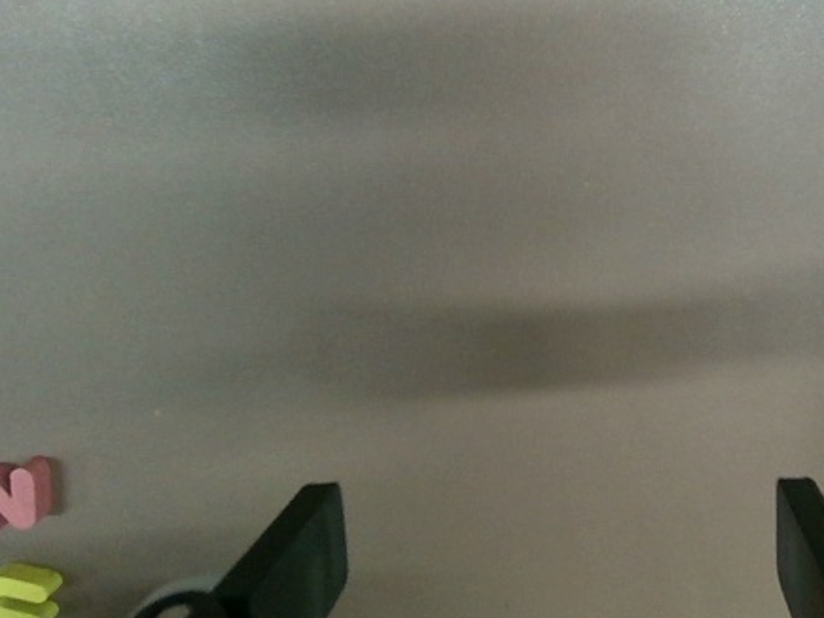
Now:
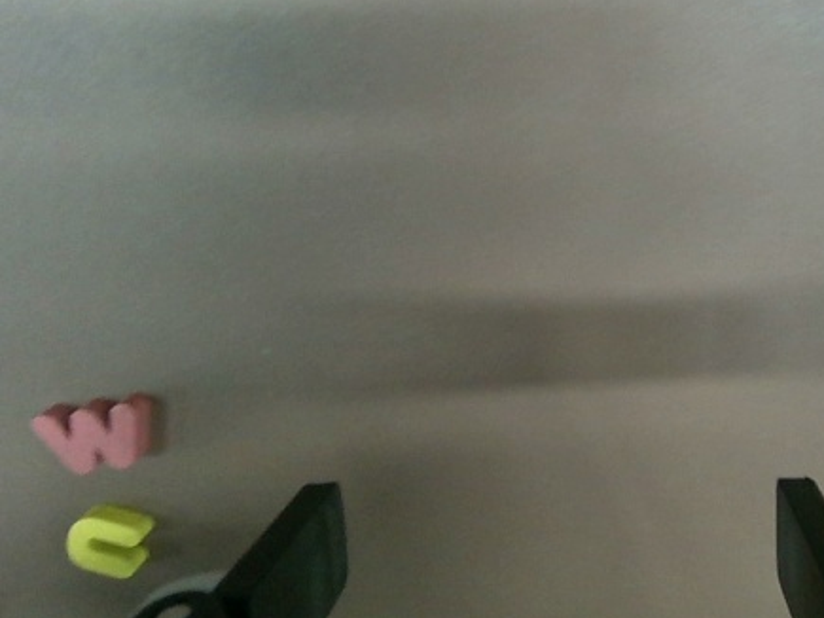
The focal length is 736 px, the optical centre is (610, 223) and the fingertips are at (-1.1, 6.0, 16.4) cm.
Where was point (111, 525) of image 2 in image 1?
[18, 582]
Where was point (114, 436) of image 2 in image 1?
[15, 499]
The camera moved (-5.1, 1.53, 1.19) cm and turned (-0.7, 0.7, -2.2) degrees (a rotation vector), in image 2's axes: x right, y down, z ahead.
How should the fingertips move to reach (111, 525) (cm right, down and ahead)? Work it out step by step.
Match in image 1: (18, 582)
Lens distortion: small
Without the rotation = (18, 582) rotated by (0.7, -0.7, 2.2) degrees = (-7, 551)
Shift in x = -7 - 111 = -118 px
Pixels from centre = -7 - 610 = -617 px
Depth = (focal length * move right - pixels from centre * move ahead) / shift = (736 * (-5.1) - (-617) * 1.19) / (-118) = (-3753.6 - (-734.23)) / (-118) = -3019.37 / (-118) = 25.6 cm
Right of the camera ~ -17.6 cm
Down from the camera ~ 10.7 cm
From the fingertips = (right, down, depth) - fingertips = (-17.6, 10.7, 25.6) - (-1.1, 6.0, 16.4) = (-16.5, 4.7, 9.2) cm
Is that point where the fingertips would close? no
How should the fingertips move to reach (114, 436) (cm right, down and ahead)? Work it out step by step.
Match in image 1: (15, 499)
Lens distortion: small
Without the rotation = (15, 499) rotated by (0.7, -0.7, 2.2) degrees = (-7, 468)
Shift in x = -7 - 114 = -121 px
Pixels from centre = -7 - 610 = -617 px
Depth = (focal length * move right - pixels from centre * move ahead) / shift = (736 * (-5.1) - (-617) * 1.19) / (-121) = (-3753.6 - (-734.23)) / (-121) = -3019.37 / (-121) = 25.0 cm
Right of the camera ~ -17.1 cm
Down from the camera ~ 7.4 cm
From the fingertips = (right, down, depth) - fingertips = (-17.1, 7.4, 25.0) - (-1.1, 6.0, 16.4) = (-16.0, 1.4, 8.6) cm
Is that point where the fingertips would close? no
